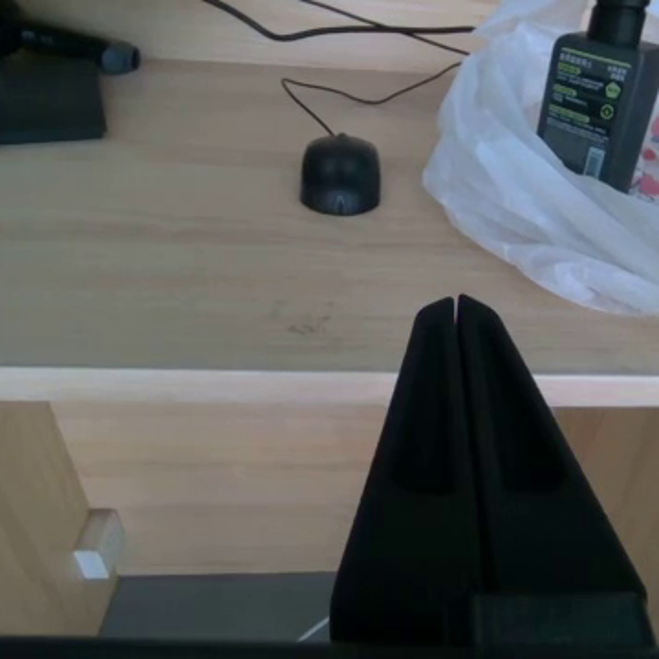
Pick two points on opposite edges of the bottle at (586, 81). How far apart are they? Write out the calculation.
Actual size ≈ 6.5 cm
Edges: (549, 71), (655, 102)
Apparent size = √((655 − 549)² + (102 − 71)²) = 110 px
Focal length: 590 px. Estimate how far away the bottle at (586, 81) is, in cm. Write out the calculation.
Distance = focal length × actual size ÷ apparent size = 590 × 6.5 ÷ 110 = 34.9 cm
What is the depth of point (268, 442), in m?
0.884
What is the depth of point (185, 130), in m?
0.431
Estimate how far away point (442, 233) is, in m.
0.340
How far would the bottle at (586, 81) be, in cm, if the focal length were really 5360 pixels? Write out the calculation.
Distance = focal length × actual size ÷ apparent size = 5360 × 6.5 ÷ 110 = 316.7 cm
